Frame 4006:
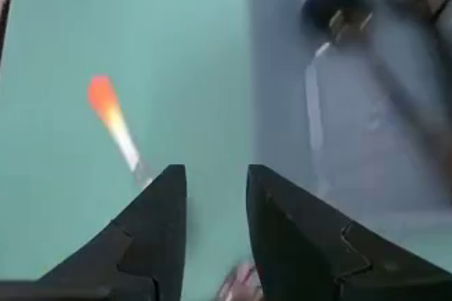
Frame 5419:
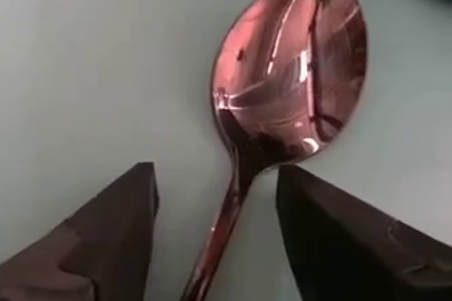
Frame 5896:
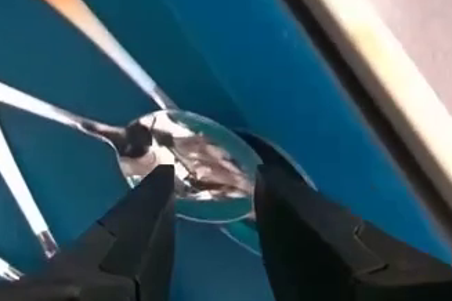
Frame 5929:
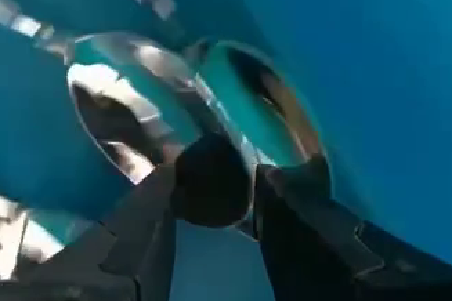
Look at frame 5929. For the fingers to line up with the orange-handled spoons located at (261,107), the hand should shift 9 mm right.
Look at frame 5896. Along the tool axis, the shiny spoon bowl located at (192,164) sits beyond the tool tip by 37 mm.
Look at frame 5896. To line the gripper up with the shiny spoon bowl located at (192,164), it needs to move 7 mm left.
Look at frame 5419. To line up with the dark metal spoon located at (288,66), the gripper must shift right.
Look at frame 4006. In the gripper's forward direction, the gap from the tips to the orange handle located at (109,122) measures 240 mm.
